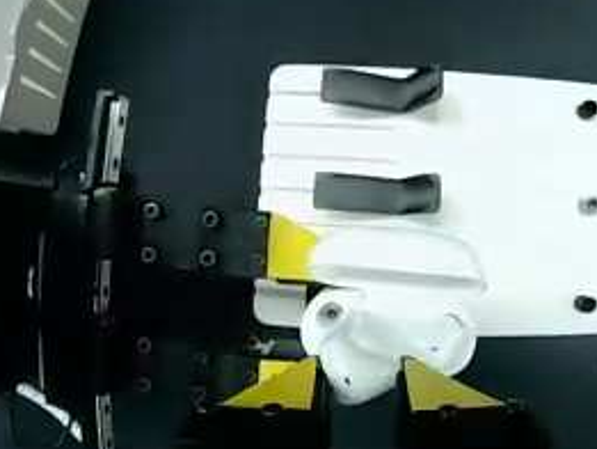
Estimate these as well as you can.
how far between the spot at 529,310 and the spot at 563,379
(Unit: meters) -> 0.056 m.
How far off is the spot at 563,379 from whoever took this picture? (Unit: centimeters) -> 26.3 cm.
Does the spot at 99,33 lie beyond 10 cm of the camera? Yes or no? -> Yes.
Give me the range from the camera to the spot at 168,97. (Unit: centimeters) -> 31.6 cm.
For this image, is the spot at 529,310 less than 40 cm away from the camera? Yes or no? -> Yes.
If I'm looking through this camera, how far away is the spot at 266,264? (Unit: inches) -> 5.7 in.
